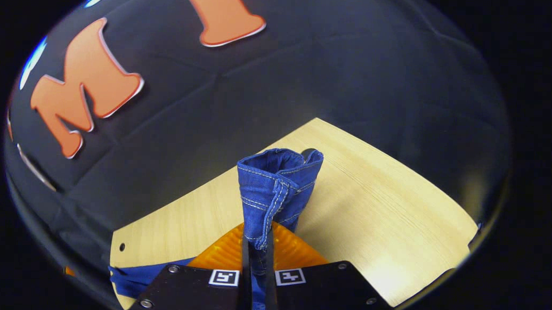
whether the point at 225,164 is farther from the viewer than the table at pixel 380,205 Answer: yep
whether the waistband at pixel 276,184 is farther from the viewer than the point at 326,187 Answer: nope
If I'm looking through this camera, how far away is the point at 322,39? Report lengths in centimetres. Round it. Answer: 41
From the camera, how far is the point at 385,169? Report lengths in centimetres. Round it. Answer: 37
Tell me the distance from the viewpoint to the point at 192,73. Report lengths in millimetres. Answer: 329
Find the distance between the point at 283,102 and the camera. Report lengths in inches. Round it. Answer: 20
